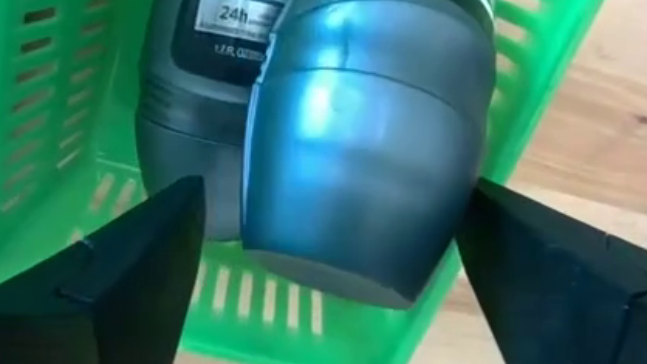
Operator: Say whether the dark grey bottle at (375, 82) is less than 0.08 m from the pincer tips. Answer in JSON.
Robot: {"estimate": true}
